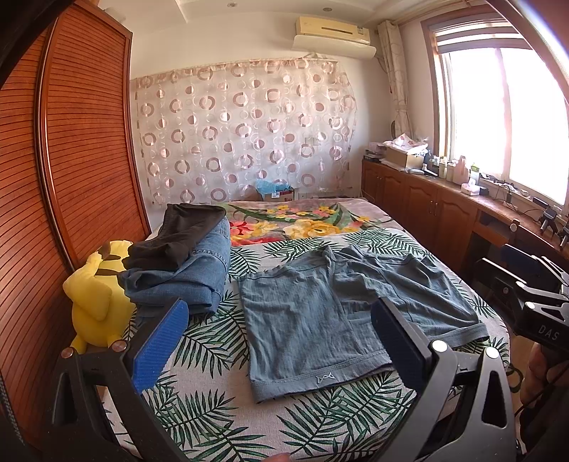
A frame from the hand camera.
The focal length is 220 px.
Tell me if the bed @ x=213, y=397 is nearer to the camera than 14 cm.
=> Nope.
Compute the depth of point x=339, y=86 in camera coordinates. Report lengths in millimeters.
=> Approx. 1777 mm.
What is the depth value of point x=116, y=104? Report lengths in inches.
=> Approx. 30.2 in.
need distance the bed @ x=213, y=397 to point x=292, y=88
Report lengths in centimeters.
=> Approx. 226.6 cm.
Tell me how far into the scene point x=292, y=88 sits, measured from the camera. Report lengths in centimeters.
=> Approx. 175.3 cm.
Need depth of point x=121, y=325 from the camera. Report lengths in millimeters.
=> Approx. 408 mm.
